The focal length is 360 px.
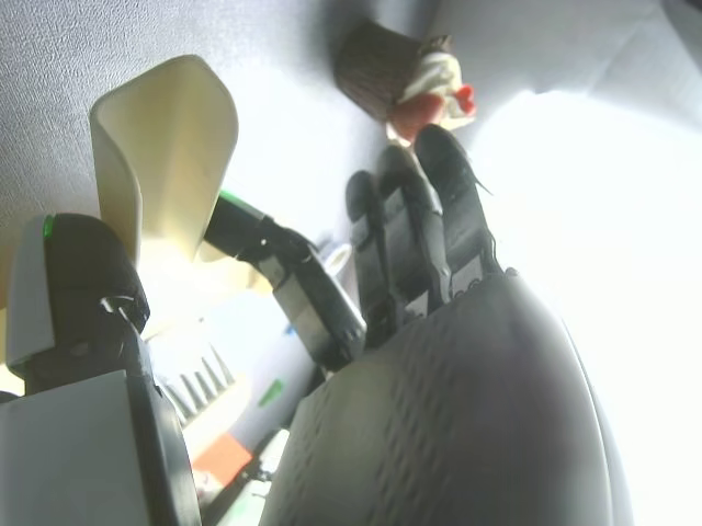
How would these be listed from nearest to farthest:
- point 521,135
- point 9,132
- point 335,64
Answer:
point 9,132, point 335,64, point 521,135

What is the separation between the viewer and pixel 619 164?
256 millimetres

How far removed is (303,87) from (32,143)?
13.1cm

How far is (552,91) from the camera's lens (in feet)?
0.794

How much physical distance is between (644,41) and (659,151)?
0.073m

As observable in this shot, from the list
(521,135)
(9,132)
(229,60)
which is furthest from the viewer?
(521,135)

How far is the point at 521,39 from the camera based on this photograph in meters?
0.232

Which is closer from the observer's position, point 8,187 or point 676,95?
point 8,187

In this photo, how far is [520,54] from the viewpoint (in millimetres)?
238

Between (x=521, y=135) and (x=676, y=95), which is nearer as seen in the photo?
(x=676, y=95)

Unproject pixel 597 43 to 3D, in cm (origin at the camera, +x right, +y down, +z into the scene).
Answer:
(12.9, -13.8, 20.7)

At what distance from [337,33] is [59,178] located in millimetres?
152

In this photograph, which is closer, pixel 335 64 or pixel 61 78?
pixel 61 78

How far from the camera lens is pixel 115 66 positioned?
0.125 m

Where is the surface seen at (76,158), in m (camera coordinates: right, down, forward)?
(-0.114, -0.047, 0.136)

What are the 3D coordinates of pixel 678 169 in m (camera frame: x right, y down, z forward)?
(0.200, -0.073, 0.235)

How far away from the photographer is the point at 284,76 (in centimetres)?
18.9

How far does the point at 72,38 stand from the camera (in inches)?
4.32

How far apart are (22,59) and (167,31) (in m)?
0.047

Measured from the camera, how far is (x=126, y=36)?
4.77 inches

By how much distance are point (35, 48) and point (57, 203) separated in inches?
2.30

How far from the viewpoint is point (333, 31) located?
19.5 cm

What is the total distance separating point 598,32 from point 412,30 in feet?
0.385
